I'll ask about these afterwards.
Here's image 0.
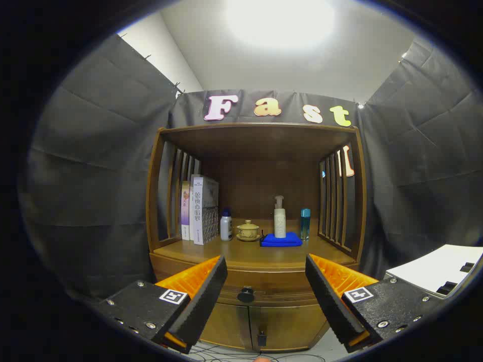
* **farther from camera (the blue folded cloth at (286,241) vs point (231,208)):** point (231,208)
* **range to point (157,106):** 108.0 cm
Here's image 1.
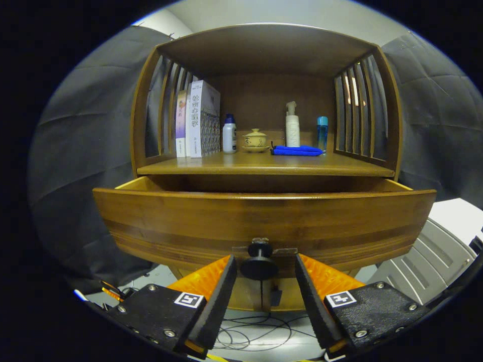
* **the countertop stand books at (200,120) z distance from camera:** 38.5 cm
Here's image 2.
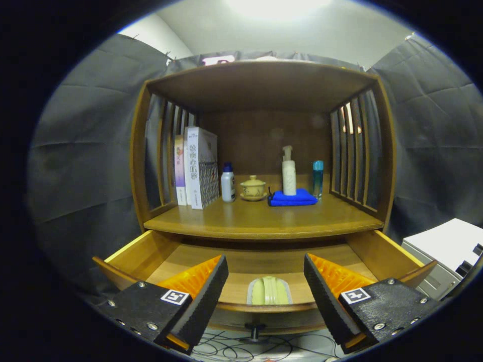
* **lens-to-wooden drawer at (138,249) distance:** 26.1 cm
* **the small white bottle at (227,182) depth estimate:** 48.9 cm
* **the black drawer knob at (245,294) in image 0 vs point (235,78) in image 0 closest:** the black drawer knob at (245,294) in image 0
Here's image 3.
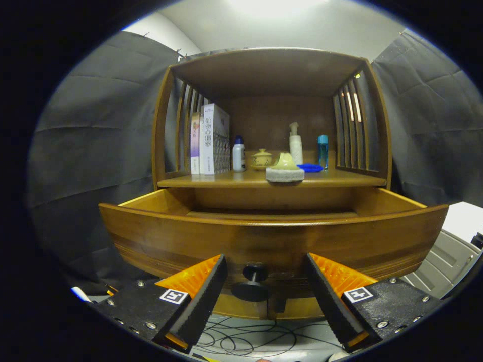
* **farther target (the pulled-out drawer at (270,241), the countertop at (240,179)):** the countertop
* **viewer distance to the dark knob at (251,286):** 10.6 cm
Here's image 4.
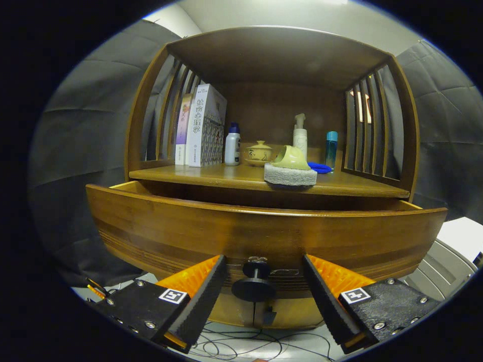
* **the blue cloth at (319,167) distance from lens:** 37.9 cm
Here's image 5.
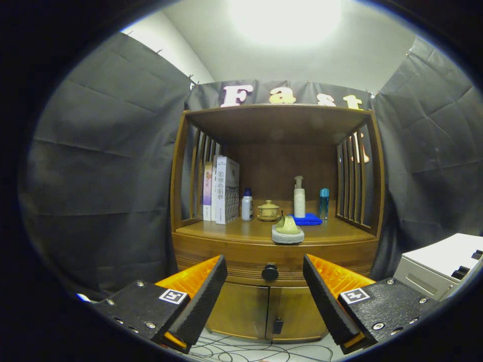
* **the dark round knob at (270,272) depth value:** 30.7 cm
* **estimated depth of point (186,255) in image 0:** 38.3 cm
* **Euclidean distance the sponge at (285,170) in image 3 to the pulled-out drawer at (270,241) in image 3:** 18.4 cm
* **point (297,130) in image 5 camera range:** 52.2 cm
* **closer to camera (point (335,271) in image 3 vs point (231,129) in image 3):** point (335,271) in image 3
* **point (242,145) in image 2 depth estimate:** 60.1 cm
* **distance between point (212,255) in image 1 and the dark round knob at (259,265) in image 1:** 6.3 cm
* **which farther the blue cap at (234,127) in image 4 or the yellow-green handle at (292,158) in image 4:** the blue cap
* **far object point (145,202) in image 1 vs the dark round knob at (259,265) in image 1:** point (145,202) in image 1
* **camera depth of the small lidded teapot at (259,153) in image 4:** 43.5 cm
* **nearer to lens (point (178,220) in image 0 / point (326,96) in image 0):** point (178,220) in image 0
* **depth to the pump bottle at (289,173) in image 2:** 50.5 cm
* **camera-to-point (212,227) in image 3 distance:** 14.5 cm
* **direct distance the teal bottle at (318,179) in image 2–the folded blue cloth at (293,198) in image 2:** 12.8 cm
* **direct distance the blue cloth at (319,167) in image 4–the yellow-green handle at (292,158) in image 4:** 20.6 cm
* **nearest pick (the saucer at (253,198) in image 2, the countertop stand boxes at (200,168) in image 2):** the countertop stand boxes
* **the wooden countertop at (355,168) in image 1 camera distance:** 24.6 cm
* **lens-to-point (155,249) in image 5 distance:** 84.9 cm
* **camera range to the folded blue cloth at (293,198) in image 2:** 44.0 cm
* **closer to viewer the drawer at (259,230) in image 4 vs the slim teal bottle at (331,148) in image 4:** the drawer
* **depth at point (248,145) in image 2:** 59.8 cm
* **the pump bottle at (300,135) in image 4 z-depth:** 44.3 cm
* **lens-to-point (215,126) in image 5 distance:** 53.1 cm
